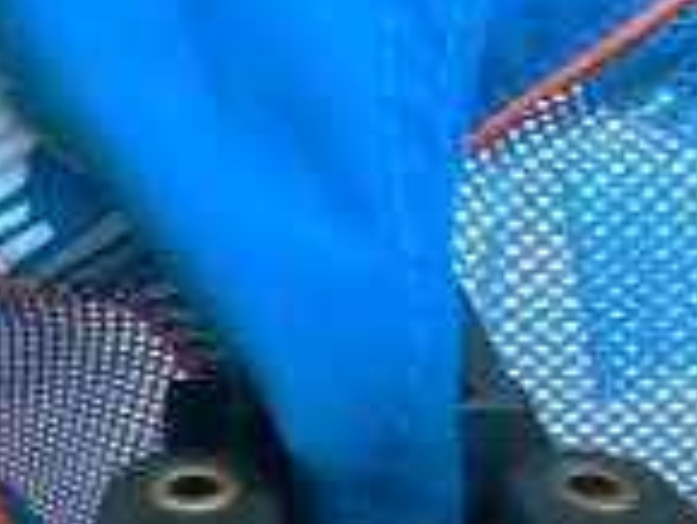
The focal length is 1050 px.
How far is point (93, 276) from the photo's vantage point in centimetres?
9.6

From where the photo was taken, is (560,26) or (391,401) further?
(560,26)

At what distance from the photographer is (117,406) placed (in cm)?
10.1

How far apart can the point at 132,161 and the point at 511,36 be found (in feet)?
0.153

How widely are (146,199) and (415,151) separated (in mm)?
21

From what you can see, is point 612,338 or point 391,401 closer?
point 391,401

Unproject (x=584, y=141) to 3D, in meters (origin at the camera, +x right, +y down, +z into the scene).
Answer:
(0.024, -0.012, 0.111)

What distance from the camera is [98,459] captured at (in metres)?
0.105

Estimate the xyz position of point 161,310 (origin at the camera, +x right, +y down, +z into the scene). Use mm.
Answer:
(-18, 5, 97)

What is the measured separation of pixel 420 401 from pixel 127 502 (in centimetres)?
2.3

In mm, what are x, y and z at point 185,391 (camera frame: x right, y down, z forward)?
(-15, 11, 91)

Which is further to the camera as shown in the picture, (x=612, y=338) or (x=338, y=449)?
(x=612, y=338)

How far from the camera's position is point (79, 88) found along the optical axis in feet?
0.269

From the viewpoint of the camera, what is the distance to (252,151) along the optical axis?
0.081 metres

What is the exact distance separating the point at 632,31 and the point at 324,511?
0.061m

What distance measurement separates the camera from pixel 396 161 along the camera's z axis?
82 millimetres

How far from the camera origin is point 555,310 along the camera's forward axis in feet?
0.357

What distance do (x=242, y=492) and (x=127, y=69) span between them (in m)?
0.034

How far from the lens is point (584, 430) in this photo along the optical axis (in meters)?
0.109

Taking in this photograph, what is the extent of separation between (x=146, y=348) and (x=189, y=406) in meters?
0.011

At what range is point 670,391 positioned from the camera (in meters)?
0.108
